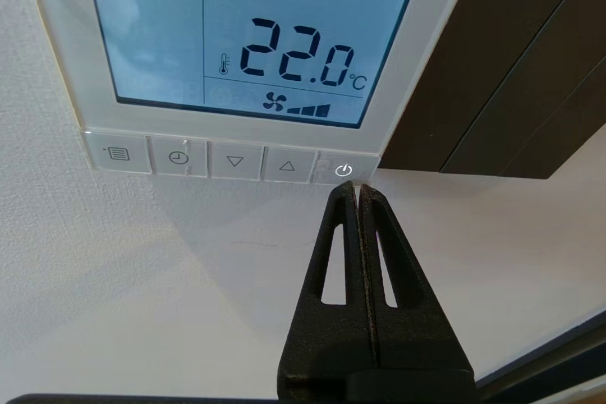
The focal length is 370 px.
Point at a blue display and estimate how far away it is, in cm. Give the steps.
Pixel: (278, 59)
Opposite edges: (109, 63), (383, 63)
Span in the image = 383 - 109 = 274 px
True span ≈ 6.1 cm
Distance from the camera = focal length · true span / span in the image = 370 · 6.1 / 274 = 8.2 cm
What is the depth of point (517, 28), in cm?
9.3
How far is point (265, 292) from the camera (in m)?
0.211
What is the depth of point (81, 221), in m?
0.144
